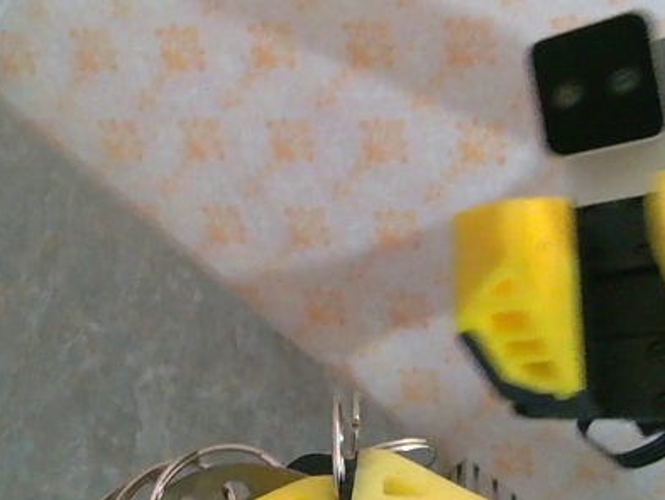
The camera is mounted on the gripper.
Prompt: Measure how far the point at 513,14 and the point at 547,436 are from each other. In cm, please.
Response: 45.7

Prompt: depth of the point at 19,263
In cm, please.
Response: 54.0

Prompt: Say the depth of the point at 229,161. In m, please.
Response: 0.701

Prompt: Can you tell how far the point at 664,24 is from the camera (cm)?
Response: 57.5

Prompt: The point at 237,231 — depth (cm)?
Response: 73.0

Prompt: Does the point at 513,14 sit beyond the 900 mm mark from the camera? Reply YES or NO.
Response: NO

